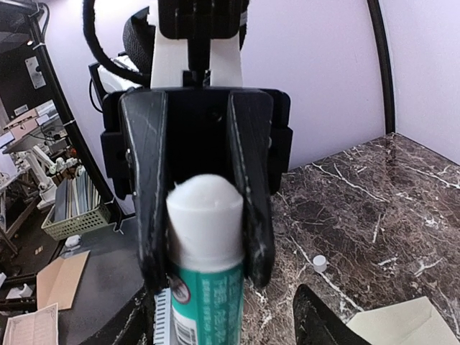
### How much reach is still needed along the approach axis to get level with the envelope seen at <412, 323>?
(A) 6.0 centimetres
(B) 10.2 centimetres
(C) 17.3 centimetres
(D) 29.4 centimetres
A

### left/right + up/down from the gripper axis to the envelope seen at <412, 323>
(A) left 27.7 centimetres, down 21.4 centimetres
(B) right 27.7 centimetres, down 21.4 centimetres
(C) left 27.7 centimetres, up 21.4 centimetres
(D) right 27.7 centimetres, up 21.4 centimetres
B

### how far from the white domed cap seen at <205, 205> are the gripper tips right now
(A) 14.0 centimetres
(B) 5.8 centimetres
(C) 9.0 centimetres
B

